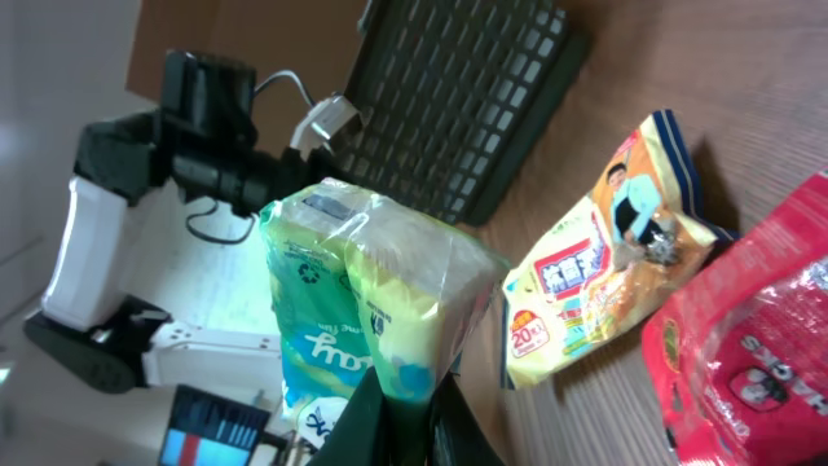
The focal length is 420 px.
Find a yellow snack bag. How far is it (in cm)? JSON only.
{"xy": [625, 247], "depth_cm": 27.4}
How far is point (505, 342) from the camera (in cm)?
36.5
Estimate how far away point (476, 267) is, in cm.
8.0
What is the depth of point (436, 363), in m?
0.072
